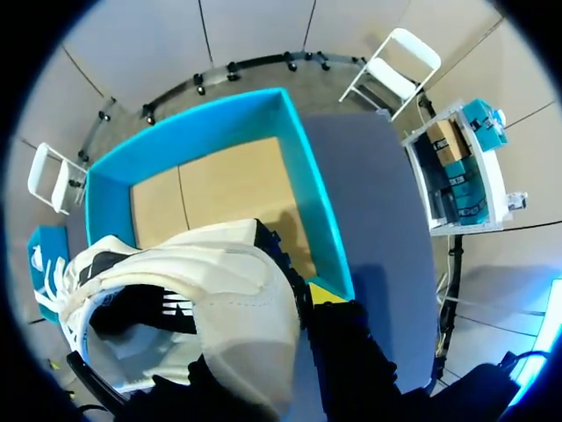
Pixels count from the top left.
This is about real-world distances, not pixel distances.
**Please give distance of pixel (450, 238) from pixel (243, 162). Tell me briefly.**
About 194.8cm, straight-line.

**Hey, which is nearer the camera, pixel (421, 152) or pixel (243, 162)? Tell me briefly.**
I'd say pixel (243, 162).

**How do pixel (386, 127) and pixel (450, 238) compare, which is closer to the camera? Tell me briefly.**
Pixel (386, 127).

**What's the z-distance of pixel (277, 155) from the camera? Tell me briefly.**
34.7cm.

**Compute the depth of pixel (306, 156) in camera coordinates. Tell me briefly.**
21.3cm.

**Could you estimate how far pixel (347, 182) is from the camera? Tell me briefly.**
36.5cm.

